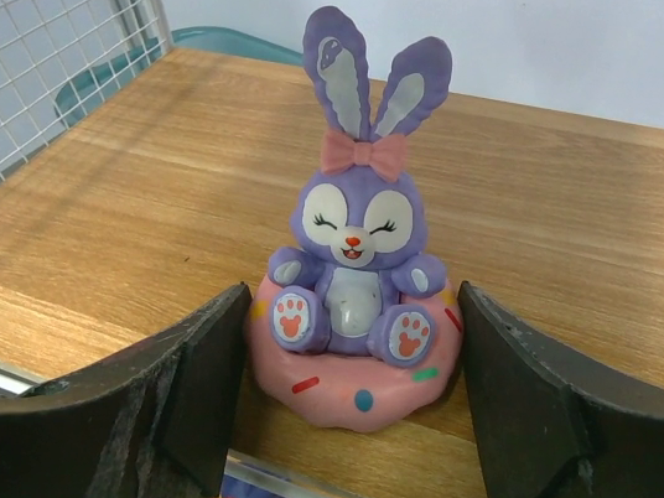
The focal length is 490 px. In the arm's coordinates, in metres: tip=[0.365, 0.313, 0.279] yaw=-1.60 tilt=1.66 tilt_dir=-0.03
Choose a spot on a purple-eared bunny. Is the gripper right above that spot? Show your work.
Purple-eared bunny: at (356, 264)
Spot straight below the gripper: (355, 296)
Offset right in the image ≈ 0.000 m
Offset up in the image ≈ -0.008 m (measured in the arm's xy plane; from this camera angle, the point appears above the landing spot)
Image right, in the arm's axes = (cos(yaw), sin(yaw)) = (cos(-1.60), sin(-1.60)) = (-0.029, -1.000)
Image up, in the arm's axes = (-sin(yaw), cos(yaw)) = (1.000, -0.029)
Move = offset right × image right + offset up × image up = 0.000 × (-0.029, -1.000) + (-0.008) × (1.000, -0.029) = (-0.008, 0.000) m
Target = tip + move = (0.365, 0.313) + (-0.008, 0.000) = (0.357, 0.313) m
Distance to move = √((-0.008)² + 0.000²) = 0.008 m
Lined up (within 0.02 m)? 0.008 < 0.02, so yes
